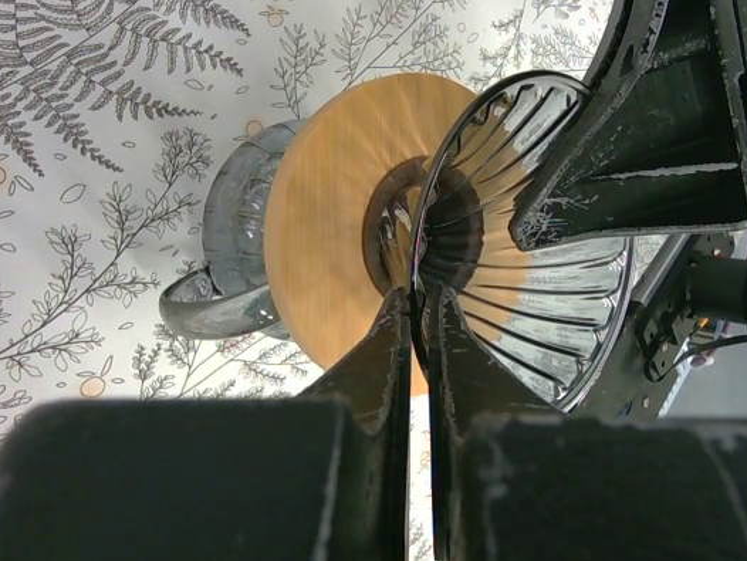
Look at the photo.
Input: Project the fingertip-to-small handle vector onto the approach axis: how long is it, in inches? Just the number.
Output: 2.0
Input: How far must the arm move sideways so the gripper is aligned with the small handle, in inches? Just the number. Positive means right.
Output: -4.0
